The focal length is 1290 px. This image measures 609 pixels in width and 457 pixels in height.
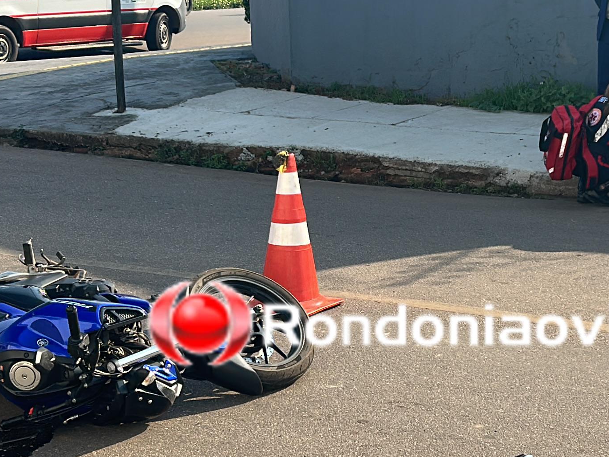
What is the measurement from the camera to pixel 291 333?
5576mm

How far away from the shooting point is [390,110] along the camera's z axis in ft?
43.4

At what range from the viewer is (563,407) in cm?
498

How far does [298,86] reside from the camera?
15.0 metres

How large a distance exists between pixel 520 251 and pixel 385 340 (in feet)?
6.78

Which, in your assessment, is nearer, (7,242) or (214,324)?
(214,324)

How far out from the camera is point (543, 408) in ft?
16.3

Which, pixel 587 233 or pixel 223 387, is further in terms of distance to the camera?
pixel 587 233

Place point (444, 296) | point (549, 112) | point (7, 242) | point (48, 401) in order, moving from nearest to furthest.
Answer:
1. point (48, 401)
2. point (444, 296)
3. point (7, 242)
4. point (549, 112)

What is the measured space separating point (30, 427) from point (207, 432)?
66 centimetres

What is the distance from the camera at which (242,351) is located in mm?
5313

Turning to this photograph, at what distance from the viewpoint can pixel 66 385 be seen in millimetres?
4725

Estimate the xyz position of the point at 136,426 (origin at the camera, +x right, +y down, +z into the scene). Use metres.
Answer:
(-0.64, 0.76, 5.05)

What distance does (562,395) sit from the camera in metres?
5.11

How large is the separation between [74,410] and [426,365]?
1578mm

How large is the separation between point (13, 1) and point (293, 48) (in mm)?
5832

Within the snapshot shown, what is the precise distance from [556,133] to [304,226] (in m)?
3.44

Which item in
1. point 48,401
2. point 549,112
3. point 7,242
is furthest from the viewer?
point 549,112

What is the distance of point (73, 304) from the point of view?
4.94 m

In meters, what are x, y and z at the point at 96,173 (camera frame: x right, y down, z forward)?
(-1.76, -0.47, 11.16)

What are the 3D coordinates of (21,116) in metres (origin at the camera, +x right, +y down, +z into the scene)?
(-2.90, -1.16, 13.57)

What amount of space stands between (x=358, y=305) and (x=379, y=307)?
4.5 inches

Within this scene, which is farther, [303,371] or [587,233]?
[587,233]
